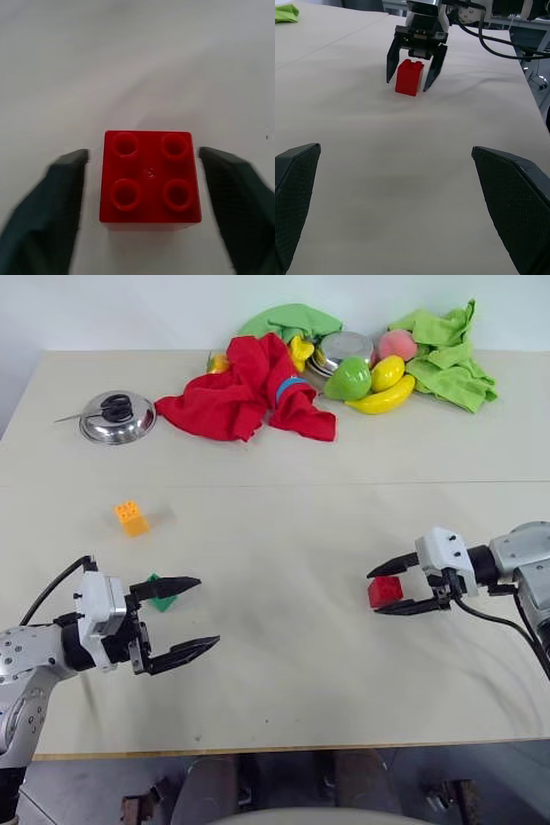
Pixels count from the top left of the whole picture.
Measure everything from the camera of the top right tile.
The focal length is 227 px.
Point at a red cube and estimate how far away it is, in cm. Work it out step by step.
Position in the image: (408, 78)
Endpoints: (405, 94), (411, 61)
Apparent size = √((411 - 405)² + (94 - 61)²) = 34 px
Actual size ≈ 4.8 cm
Depth = focal length · actual size / apparent size = 227 · 4.8 / 34 = 32.0 cm
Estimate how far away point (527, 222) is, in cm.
6.5
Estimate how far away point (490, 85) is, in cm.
36.7
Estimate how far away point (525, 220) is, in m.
0.066
